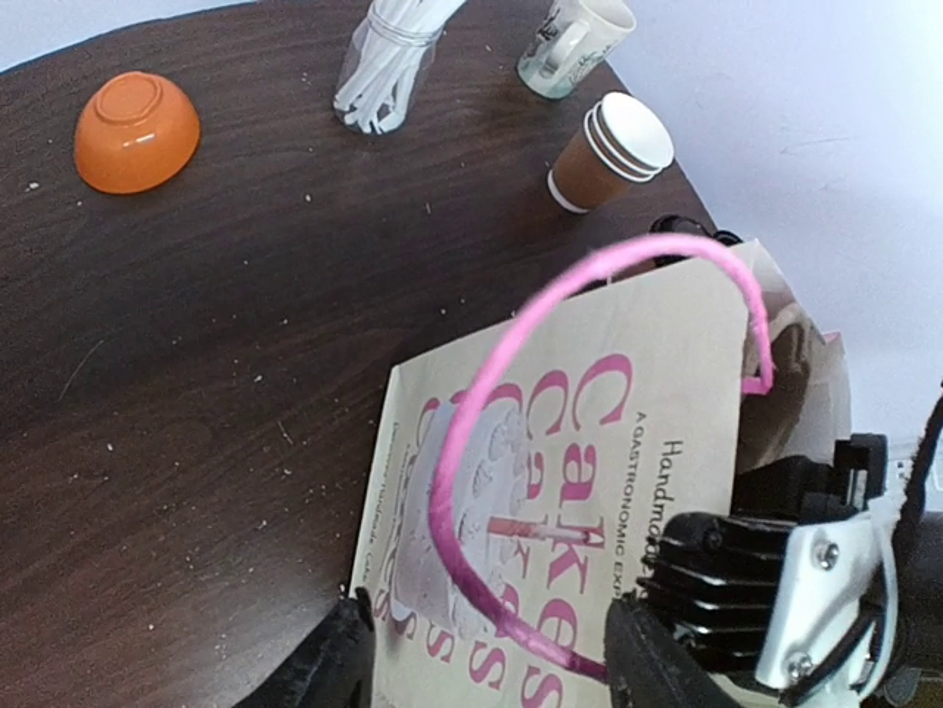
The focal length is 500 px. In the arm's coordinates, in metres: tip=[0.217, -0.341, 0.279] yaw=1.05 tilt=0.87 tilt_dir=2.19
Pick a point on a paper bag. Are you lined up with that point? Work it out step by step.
Paper bag: pixel (604, 435)
Where the gripper would land if lowered straight down: (328, 554)
Error right in the picture ≈ 0.055 m
Error up in the picture ≈ 0.049 m
Picture right, in the arm's axes = (cos(yaw), sin(yaw)) = (cos(1.05), sin(1.05)) = (0.498, 0.867)
Picture up, in the arm's axes = (-sin(yaw), cos(yaw)) = (-0.867, 0.498)
Move = error right * picture right + error up * picture up = 0.055 * (0.498, 0.867) + 0.049 * (-0.867, 0.498) = (-0.015, 0.072) m
Target = tip + move = (0.217, -0.341) + (-0.015, 0.072) = (0.202, -0.269) m
Length of the move = sqrt((-0.015)^2 + 0.072^2) = 0.074 m
Lined up (within 0.02 m)? 0.074 >= 0.02, so no
